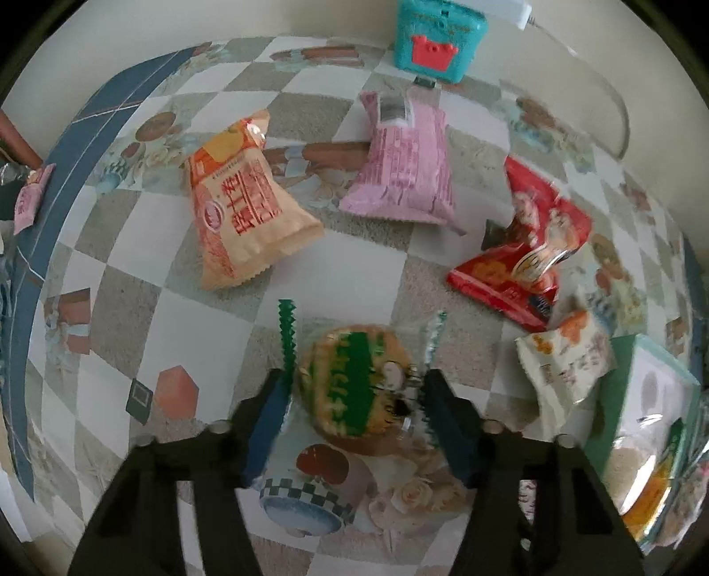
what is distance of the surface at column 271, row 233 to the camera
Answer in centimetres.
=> 11.5 centimetres
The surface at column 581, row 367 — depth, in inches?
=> 4.6 inches
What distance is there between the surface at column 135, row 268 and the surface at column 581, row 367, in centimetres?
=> 28.4 centimetres
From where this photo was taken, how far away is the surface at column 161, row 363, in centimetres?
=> 12.4 centimetres
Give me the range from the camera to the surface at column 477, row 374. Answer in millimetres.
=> 132 millimetres
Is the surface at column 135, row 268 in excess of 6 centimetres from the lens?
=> Yes
